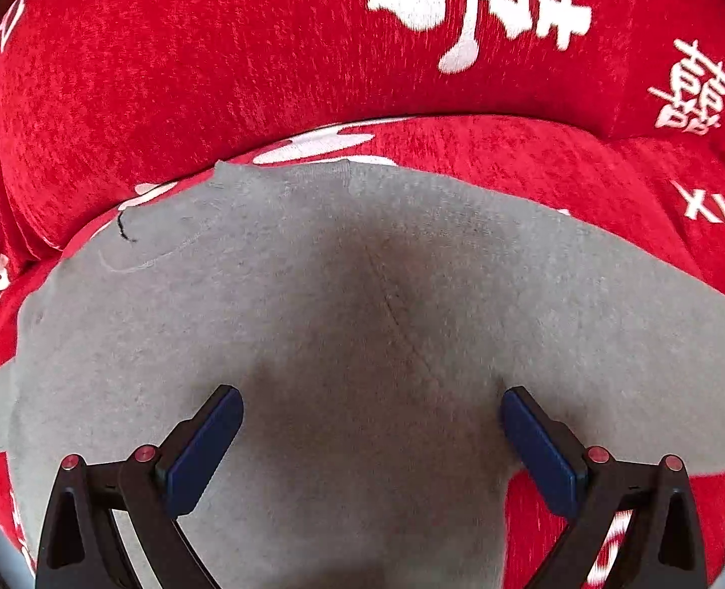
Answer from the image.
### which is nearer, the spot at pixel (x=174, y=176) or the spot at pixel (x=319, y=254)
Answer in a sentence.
Between the spot at pixel (x=174, y=176) and the spot at pixel (x=319, y=254), the lens is nearest to the spot at pixel (x=319, y=254).

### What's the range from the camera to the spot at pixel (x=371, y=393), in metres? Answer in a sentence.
From where the picture was taken, the spot at pixel (x=371, y=393) is about 0.119 metres away.

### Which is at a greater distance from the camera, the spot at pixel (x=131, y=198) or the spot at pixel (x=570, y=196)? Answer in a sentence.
Measured from the camera, the farther of the spot at pixel (x=131, y=198) and the spot at pixel (x=570, y=196) is the spot at pixel (x=131, y=198).

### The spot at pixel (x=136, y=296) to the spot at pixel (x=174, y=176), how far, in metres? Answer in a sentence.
A string stretched from the spot at pixel (x=136, y=296) to the spot at pixel (x=174, y=176) would measure 0.141 metres.

